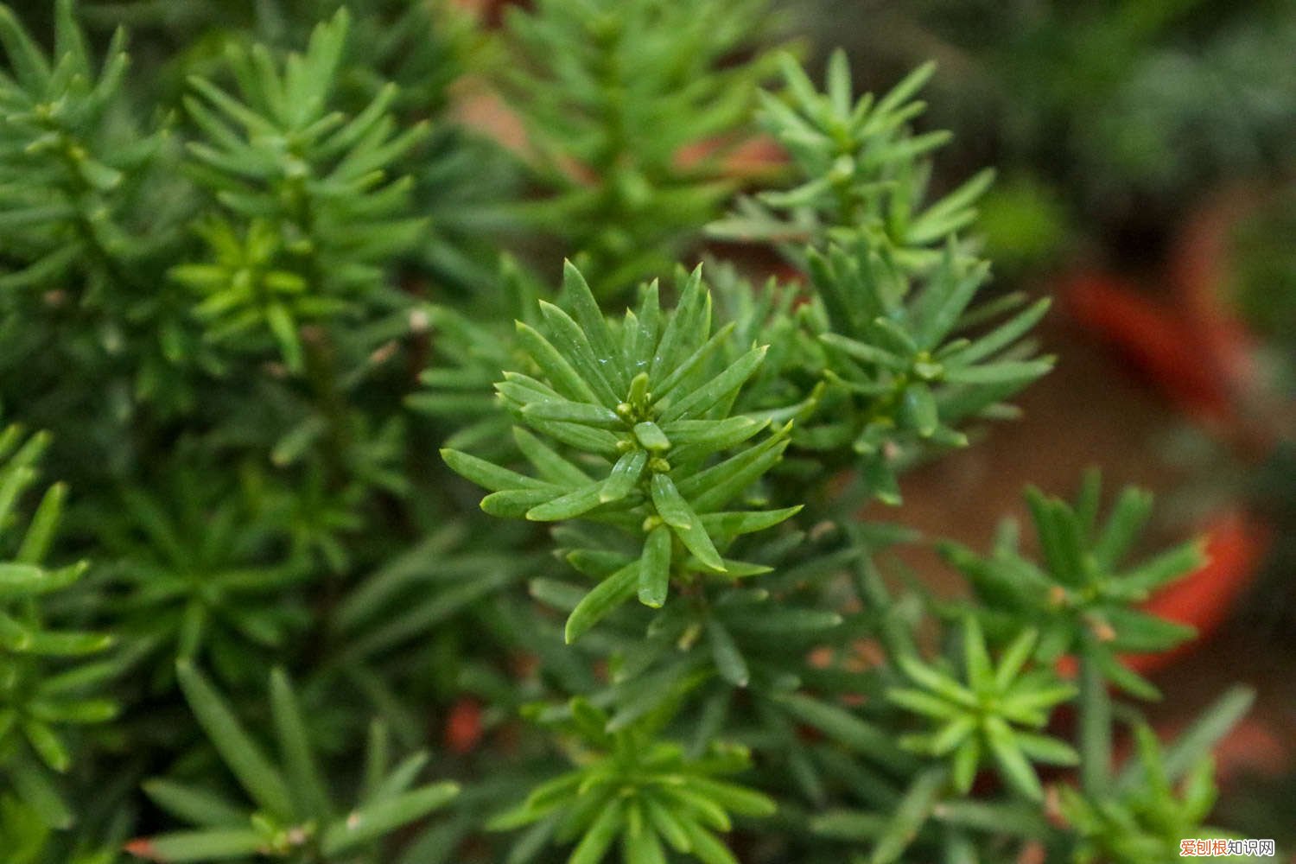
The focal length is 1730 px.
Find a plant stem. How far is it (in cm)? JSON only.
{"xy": [1094, 726], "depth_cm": 27.5}
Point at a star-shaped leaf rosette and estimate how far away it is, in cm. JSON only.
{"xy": [634, 441], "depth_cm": 21.8}
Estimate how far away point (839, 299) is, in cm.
24.1
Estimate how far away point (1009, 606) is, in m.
0.270
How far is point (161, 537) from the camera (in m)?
0.272
